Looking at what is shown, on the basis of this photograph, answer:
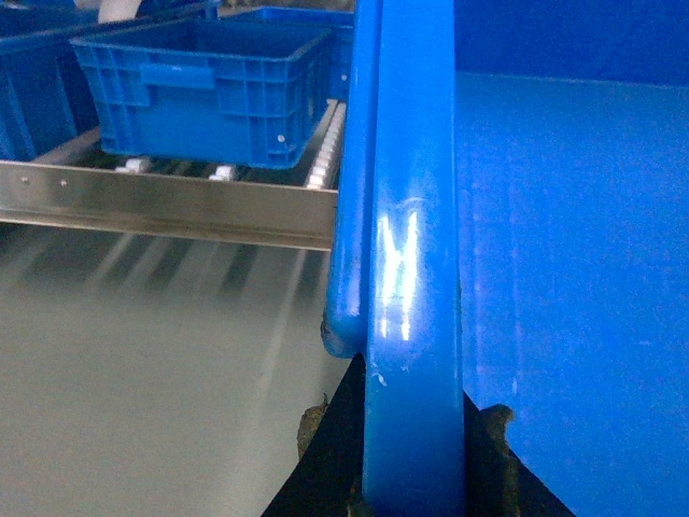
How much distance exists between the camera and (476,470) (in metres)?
0.062

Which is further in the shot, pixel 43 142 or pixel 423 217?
pixel 43 142

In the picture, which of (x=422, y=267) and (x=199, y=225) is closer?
(x=422, y=267)

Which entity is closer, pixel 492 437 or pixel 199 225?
pixel 492 437

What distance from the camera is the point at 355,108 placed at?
3.47 inches

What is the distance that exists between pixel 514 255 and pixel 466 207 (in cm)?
4.1

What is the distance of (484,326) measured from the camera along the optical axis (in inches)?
8.89

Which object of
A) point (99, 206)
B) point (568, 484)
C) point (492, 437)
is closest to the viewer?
point (492, 437)

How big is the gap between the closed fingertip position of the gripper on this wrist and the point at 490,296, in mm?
145

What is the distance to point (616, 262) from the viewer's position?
0.247 metres

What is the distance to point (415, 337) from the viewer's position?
7.2 cm

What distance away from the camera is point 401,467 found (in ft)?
0.215

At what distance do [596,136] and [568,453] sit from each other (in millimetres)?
185

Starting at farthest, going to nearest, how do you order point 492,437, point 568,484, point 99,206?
point 99,206 → point 568,484 → point 492,437

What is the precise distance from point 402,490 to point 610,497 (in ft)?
0.606

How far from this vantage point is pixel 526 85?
0.915ft

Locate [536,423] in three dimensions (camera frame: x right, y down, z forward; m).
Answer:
(0.089, 0.077, 0.214)

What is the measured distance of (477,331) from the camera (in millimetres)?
218

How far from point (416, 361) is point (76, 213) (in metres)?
0.712

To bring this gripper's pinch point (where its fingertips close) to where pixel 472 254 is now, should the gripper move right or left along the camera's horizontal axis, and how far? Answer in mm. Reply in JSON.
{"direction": "right", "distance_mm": 52}

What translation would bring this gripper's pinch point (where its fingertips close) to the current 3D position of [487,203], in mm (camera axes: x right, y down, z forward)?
(64, -59, 141)

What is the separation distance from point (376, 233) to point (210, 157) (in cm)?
64.6

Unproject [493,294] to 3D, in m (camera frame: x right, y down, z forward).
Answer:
(0.073, 0.014, 0.232)

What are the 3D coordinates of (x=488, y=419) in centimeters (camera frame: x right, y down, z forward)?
(2.0, 2.3, 6.7)

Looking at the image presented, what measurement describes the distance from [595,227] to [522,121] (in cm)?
7.7

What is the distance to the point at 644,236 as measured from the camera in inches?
9.88

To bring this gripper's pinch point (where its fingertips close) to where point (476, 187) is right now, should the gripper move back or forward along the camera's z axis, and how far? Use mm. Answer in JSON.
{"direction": "forward", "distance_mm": 139}
